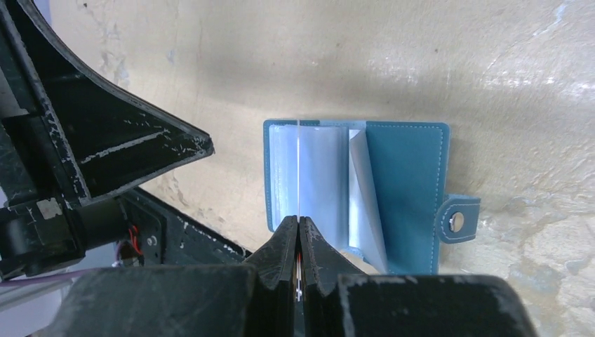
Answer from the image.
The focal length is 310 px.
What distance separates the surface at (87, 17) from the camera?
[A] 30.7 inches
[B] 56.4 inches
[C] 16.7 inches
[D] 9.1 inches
C
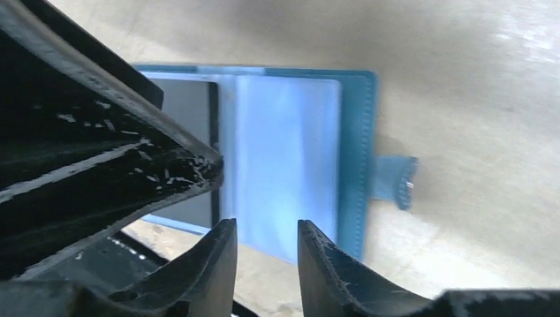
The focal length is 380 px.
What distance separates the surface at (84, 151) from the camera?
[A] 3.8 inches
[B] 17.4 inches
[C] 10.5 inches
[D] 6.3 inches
A
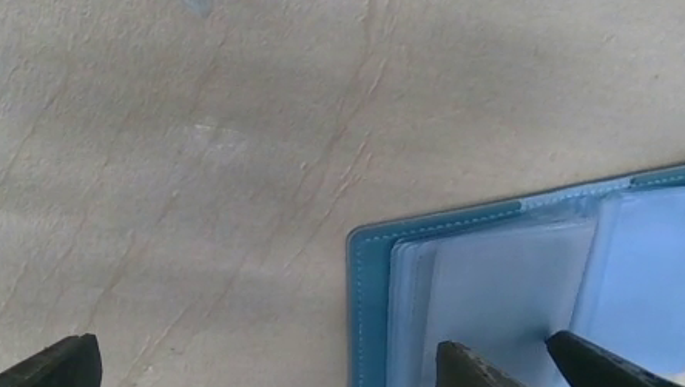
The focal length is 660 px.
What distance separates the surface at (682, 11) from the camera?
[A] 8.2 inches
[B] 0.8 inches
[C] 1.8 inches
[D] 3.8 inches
A
